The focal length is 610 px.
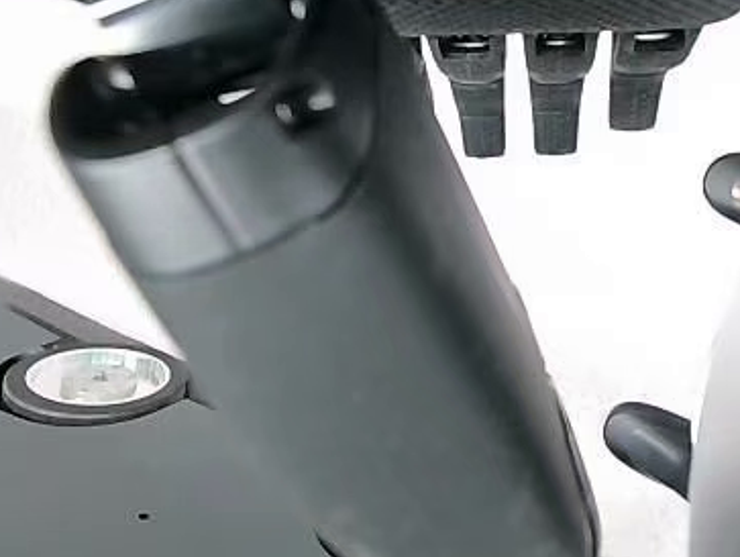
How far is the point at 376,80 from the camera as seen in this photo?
0.06m

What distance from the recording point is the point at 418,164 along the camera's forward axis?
66 mm

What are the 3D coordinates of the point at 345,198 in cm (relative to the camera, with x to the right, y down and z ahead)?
(-0.2, -0.8, 6.0)

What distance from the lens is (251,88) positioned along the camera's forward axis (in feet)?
0.19

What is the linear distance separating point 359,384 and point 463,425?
1.7 cm

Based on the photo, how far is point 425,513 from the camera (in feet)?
0.28

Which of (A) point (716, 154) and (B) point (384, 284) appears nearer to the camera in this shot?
(B) point (384, 284)

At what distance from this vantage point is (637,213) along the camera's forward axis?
1.754 feet

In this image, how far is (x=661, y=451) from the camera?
1.785 ft

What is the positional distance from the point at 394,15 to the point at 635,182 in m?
0.51

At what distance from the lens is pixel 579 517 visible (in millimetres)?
101

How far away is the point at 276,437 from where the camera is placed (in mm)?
77

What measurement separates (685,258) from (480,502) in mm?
512

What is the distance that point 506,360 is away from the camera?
0.268 feet

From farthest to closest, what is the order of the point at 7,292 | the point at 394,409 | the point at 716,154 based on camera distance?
the point at 7,292 > the point at 716,154 > the point at 394,409

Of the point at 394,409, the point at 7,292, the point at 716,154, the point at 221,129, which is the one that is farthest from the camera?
the point at 7,292

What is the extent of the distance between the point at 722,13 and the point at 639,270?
51.1 centimetres

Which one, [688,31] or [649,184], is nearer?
[688,31]

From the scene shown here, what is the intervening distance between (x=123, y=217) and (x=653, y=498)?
0.63 metres

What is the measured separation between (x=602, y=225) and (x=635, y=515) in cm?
28.4

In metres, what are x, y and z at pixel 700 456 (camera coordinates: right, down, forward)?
(0.041, 0.022, 0.073)

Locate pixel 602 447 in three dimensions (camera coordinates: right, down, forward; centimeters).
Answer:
(22.7, 16.6, 59.2)
